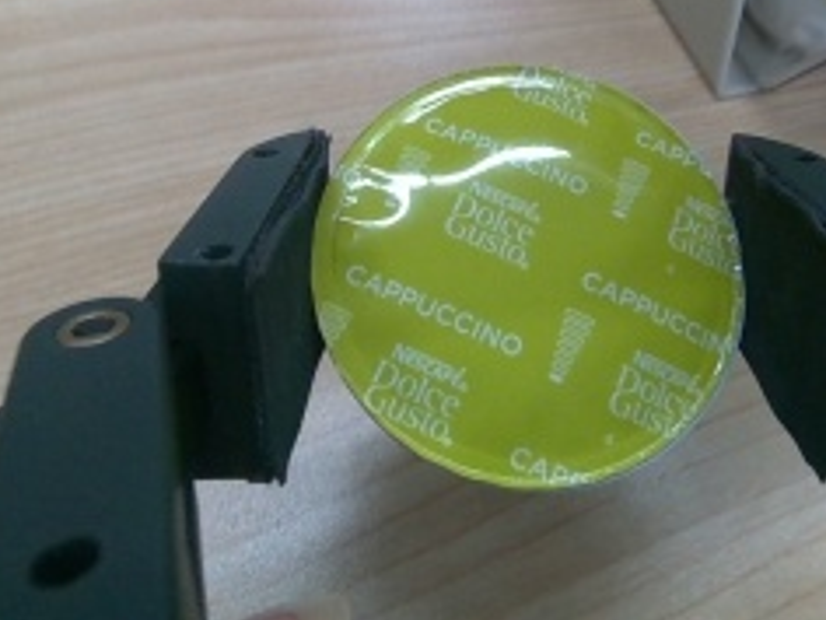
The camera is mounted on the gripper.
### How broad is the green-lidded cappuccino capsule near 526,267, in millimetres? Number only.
48

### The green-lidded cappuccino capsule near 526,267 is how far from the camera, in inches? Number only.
3.3

